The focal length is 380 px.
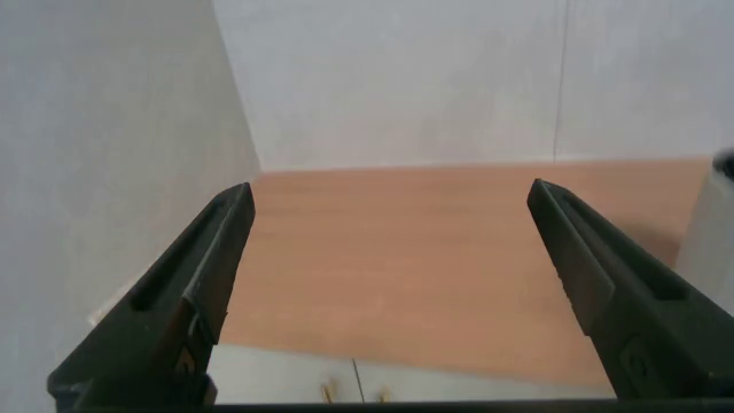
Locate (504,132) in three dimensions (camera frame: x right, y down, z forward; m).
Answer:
(0.336, -0.188, 0.891)

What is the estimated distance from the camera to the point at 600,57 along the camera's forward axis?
0.768 m

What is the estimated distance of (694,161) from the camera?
75.5 cm

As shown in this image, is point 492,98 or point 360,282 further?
point 492,98

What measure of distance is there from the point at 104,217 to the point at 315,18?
1.973 feet

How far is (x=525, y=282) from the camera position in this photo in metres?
0.522

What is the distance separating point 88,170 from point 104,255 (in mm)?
148

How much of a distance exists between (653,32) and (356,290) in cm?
76.7

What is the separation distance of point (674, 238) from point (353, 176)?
0.622 m

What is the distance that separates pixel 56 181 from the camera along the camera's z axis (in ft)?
1.901

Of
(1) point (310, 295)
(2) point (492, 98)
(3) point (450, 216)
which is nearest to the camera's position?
(1) point (310, 295)

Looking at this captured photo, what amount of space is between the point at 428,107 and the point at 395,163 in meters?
0.160

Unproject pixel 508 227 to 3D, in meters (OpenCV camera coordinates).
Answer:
(0.248, 0.027, 0.638)

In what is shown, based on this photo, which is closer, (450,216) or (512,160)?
(450,216)

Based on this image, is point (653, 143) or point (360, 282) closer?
point (360, 282)

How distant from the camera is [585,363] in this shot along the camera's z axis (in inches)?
15.93

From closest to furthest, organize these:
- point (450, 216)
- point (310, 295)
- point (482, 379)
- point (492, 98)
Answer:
point (482, 379)
point (310, 295)
point (450, 216)
point (492, 98)

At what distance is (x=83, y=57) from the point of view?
620 millimetres

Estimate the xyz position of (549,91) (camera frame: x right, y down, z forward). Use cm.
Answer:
(41.3, -26.5, 82.1)

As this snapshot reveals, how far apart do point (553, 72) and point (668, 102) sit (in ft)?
0.805

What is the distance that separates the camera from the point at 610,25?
0.738 meters

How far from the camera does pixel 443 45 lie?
82.3cm

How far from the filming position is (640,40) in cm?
73.8
